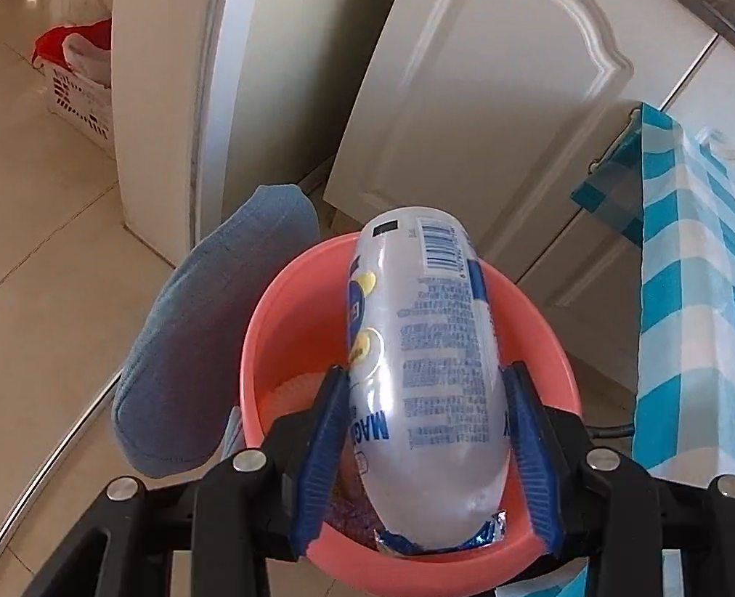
[request] I need to know: is point [346, 171] nearer the camera than point [108, 377] is? True or false?
[reply] false
[request] Quick one: point [326, 457] or point [423, 11], which is farther out from the camera?
[reply] point [423, 11]
[request] Is point [534, 102] out past 30 cm from the camera? True or false?
[reply] true
[request] how far is point [108, 377] from point [534, 102] in real life
(Unit: cm)
[reply] 79.6
[request] Estimate the true distance between point [326, 457] and point [423, 11]. (Unit: cm)
[reply] 61.8
[request] How far are point [346, 171] and point [606, 239] from each other (cm)?
[reply] 47.4
